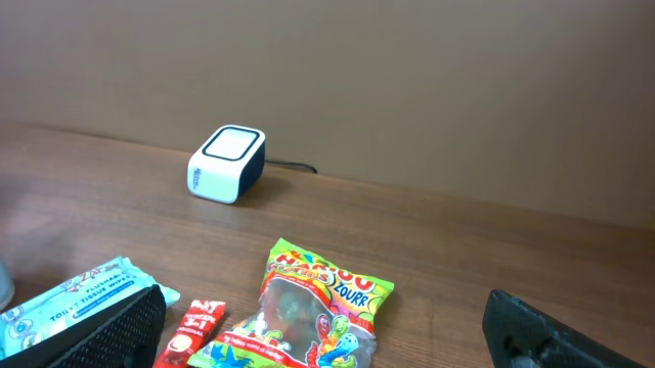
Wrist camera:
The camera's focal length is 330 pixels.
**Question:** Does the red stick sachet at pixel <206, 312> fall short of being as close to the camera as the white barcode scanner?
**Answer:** no

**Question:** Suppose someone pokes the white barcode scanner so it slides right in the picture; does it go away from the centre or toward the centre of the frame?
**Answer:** toward the centre

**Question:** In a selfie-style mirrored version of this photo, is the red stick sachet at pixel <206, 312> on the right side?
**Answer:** yes

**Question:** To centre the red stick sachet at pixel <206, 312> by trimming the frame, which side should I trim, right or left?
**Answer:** right

